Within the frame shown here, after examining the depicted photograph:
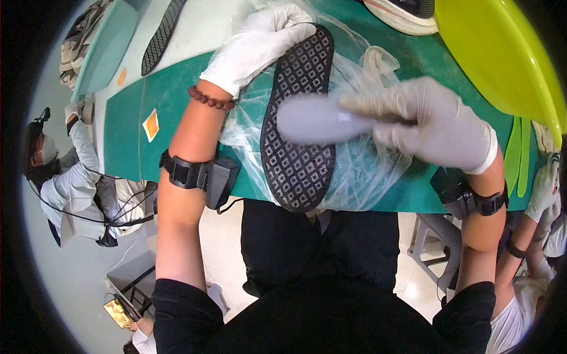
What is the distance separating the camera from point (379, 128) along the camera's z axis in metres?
0.159

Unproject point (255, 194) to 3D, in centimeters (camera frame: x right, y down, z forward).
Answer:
(-5.7, 2.6, 23.9)

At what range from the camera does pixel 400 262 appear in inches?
38.05

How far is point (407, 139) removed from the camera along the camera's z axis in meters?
0.140

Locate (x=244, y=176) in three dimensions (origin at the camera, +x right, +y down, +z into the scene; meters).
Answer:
(-0.072, 0.002, 0.237)

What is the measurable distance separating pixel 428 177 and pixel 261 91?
9.90 inches

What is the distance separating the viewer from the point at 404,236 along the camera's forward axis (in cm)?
92.6

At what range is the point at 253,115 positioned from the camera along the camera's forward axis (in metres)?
0.220

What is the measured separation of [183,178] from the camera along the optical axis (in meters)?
0.189

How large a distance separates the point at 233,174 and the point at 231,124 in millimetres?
67

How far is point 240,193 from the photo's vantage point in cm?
24.3

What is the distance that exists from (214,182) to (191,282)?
0.452ft

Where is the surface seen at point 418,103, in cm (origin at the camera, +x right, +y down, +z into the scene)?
(9.4, -5.7, 11.1)

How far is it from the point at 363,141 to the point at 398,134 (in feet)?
0.200

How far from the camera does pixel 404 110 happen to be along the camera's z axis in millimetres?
124

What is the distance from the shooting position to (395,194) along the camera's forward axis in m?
0.211
